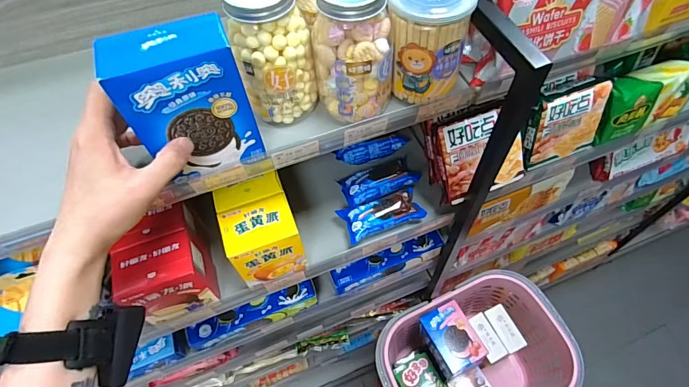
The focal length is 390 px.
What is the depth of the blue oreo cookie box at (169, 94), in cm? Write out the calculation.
Edges: (151, 25), (200, 173)
Real span ~ 14.1 cm
Span in pixels = sqrt((200 - 151)**2 + (173 - 25)**2) = 156 px
Distance = focal length * real span / span in pixels = 390 * 14.1 / 156 = 35.2 cm
